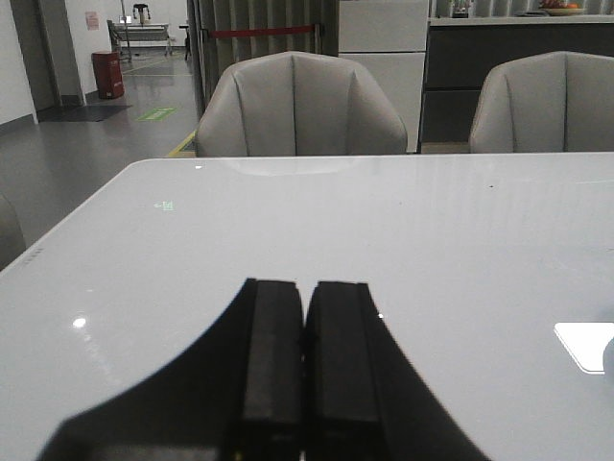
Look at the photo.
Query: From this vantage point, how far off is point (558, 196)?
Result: Point (558, 196) sits about 27.2 inches away.
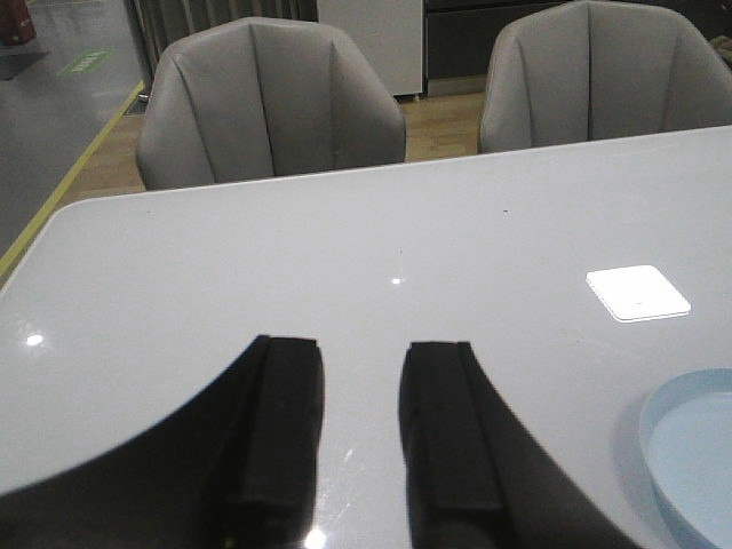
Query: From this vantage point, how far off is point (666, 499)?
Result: Point (666, 499) sits about 15.0 inches away.
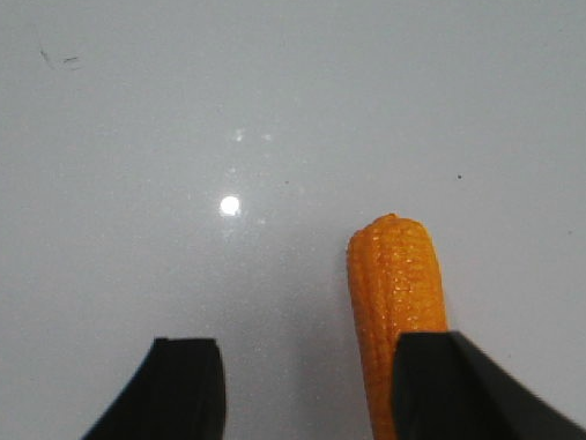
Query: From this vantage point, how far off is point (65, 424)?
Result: Point (65, 424) sits about 11.2 inches away.
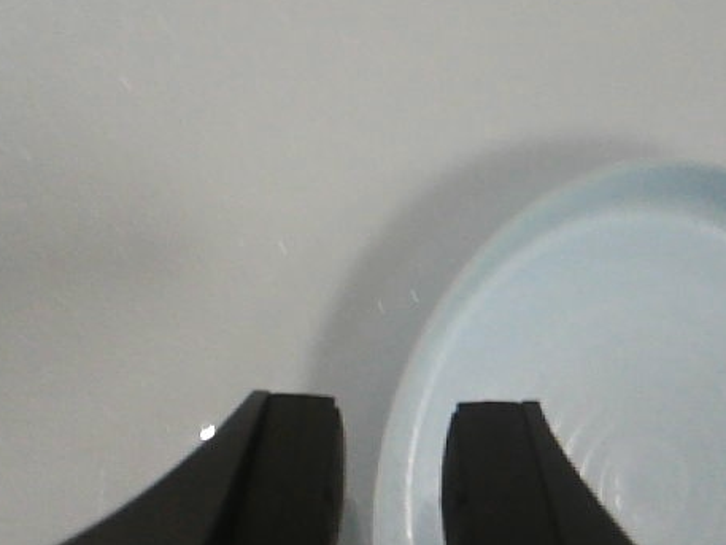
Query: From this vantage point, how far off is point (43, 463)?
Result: Point (43, 463) sits about 7.5 inches away.
